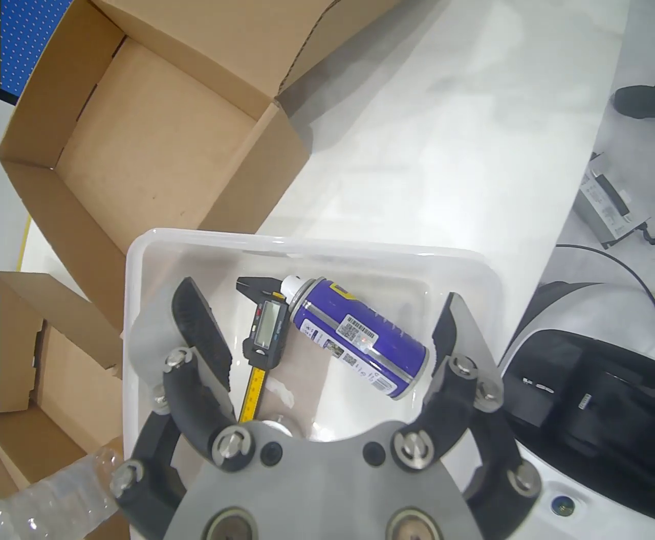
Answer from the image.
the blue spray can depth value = 6.2 inches
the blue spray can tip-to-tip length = 4.5 inches
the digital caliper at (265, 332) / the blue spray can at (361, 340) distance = 3.4 inches
